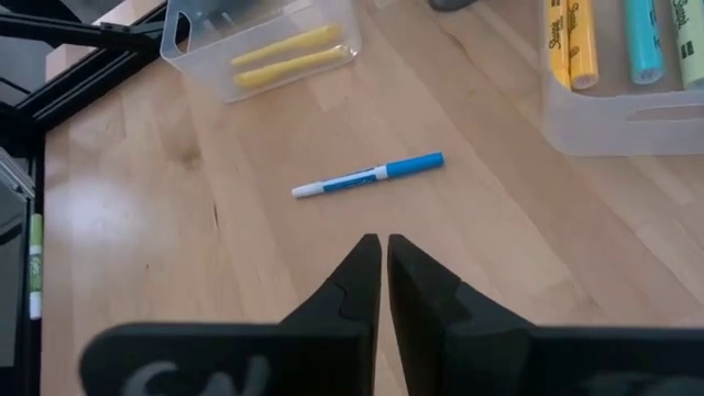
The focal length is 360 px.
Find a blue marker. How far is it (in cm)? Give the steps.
Location: (402, 168)
Edges: (292, 192), (444, 159)
Size in the image = √((444 - 292)² + (192 - 159)²) = 156 px
Physical size ≈ 13.6 cm
Distance = focal length · physical size / size in the image = 360 · 13.6 / 156 = 31.4 cm
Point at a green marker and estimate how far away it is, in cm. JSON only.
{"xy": [37, 220], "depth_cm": 44.0}
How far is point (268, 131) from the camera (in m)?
0.375
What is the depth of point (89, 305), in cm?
36.4
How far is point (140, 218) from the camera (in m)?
0.388
